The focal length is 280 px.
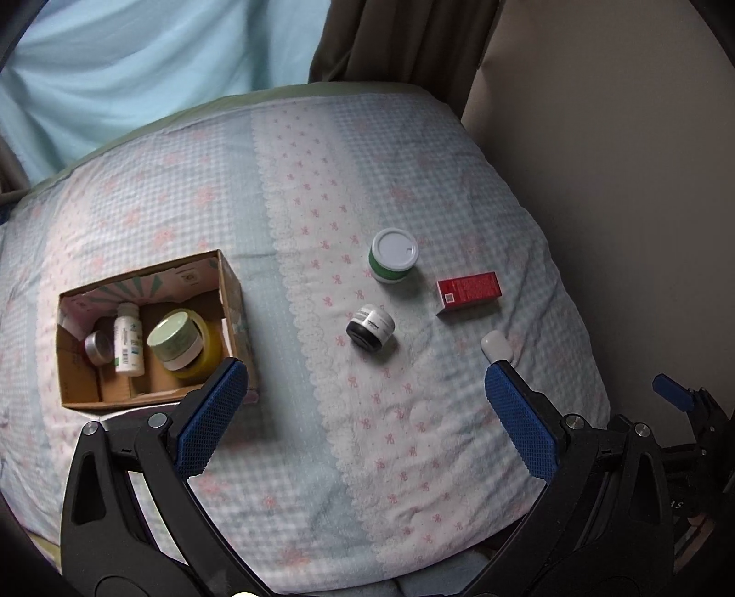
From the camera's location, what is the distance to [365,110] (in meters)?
0.596

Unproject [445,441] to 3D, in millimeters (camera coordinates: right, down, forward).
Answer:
(115, 237, 358)

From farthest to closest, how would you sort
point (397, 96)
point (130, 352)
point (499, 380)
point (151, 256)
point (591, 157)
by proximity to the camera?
point (397, 96)
point (591, 157)
point (151, 256)
point (130, 352)
point (499, 380)

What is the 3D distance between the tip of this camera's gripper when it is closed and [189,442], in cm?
8.8

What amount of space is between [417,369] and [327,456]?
0.605ft

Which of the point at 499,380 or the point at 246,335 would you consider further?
the point at 246,335

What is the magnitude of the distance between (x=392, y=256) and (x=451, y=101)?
67.7 centimetres

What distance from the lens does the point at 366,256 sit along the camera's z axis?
0.459m

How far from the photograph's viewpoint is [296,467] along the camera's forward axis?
318mm

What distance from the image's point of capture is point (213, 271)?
34.3 cm

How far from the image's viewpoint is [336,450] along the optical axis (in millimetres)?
338

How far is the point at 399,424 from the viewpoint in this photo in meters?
0.365

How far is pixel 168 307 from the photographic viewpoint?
1.190ft

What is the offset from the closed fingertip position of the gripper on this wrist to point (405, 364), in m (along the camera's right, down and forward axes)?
(0.056, 0.088, 0.273)

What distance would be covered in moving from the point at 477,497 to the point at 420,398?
0.203m

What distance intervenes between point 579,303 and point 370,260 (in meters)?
0.572

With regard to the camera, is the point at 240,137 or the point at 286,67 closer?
the point at 240,137

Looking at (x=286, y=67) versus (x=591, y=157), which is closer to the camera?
(x=591, y=157)

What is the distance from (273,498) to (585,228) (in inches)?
32.00

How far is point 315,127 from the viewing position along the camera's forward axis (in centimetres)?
55.2

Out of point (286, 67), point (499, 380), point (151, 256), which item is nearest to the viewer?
point (499, 380)

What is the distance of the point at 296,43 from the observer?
25.20 inches

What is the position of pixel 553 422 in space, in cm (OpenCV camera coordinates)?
(5.7, 4.4, 6.5)

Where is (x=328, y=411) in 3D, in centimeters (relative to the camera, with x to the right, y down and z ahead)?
(-5.5, 18.0, 36.0)

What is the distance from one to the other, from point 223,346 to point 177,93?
86.2cm

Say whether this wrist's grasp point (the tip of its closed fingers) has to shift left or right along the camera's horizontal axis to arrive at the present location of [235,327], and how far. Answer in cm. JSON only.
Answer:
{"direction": "left", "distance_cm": 15.9}

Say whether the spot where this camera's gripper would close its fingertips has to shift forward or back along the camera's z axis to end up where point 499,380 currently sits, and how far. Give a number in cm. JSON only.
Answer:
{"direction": "back", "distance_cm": 3.2}
